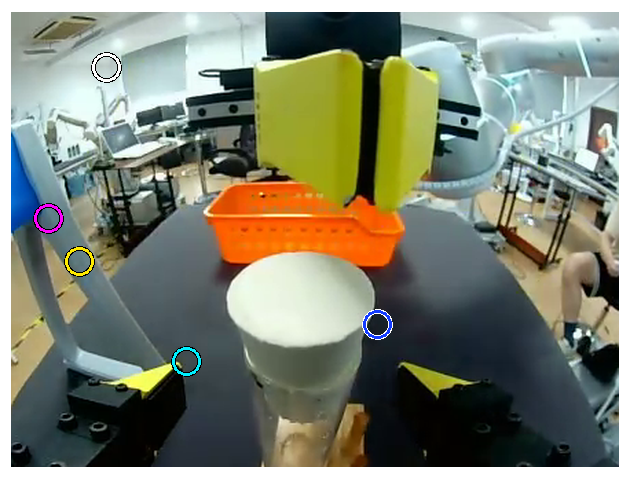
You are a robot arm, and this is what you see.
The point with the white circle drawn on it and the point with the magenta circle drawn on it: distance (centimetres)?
648.0
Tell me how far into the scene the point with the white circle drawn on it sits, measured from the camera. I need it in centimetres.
396.1
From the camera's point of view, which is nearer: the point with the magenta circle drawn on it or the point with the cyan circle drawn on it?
point with the magenta circle drawn on it
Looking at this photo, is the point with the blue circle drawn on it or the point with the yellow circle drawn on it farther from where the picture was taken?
point with the blue circle drawn on it
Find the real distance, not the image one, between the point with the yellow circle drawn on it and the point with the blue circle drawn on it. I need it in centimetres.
31.3
